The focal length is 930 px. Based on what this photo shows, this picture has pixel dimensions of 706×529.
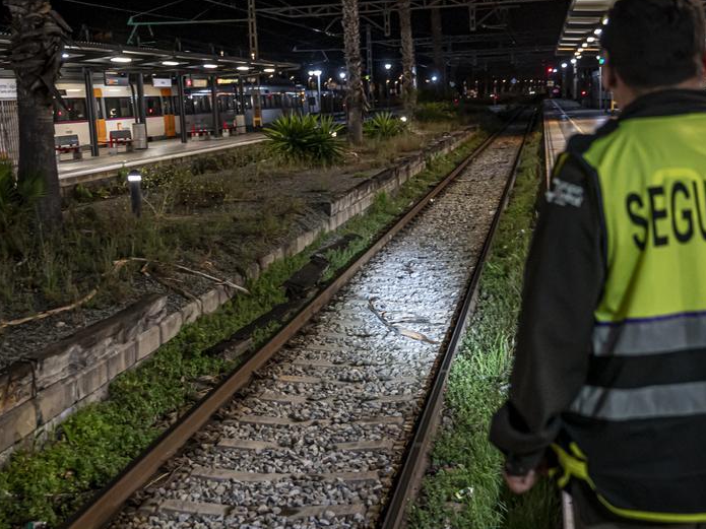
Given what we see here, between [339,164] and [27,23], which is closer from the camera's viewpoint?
[27,23]

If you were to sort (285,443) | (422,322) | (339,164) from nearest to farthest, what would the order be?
(285,443)
(422,322)
(339,164)

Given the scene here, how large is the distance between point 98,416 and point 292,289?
4.04 metres

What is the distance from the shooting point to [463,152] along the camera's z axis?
3145 centimetres

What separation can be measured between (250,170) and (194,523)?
16.2 meters

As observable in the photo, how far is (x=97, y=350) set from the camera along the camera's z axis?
22.6ft

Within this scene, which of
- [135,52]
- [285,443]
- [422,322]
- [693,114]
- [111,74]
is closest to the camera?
[693,114]

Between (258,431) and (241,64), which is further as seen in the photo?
(241,64)

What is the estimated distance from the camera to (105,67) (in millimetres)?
31080

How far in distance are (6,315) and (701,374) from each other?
7.01 metres

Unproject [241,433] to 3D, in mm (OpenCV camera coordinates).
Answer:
(-760, 1146, 6258)

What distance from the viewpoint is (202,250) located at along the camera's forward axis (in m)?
11.2

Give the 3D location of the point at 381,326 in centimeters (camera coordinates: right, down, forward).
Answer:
(28, 61, 909)

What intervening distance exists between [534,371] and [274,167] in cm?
1974

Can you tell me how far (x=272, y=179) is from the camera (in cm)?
1957

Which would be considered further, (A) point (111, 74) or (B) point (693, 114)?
(A) point (111, 74)

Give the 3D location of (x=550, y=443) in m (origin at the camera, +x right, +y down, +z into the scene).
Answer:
(0.45, 0.41, 2.14)

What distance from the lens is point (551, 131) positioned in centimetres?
3787

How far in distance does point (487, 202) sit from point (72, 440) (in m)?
13.2

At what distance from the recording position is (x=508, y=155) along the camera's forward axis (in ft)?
98.2

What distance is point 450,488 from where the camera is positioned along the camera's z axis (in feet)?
17.4

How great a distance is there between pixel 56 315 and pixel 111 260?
178cm

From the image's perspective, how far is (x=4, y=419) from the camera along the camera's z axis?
568 cm
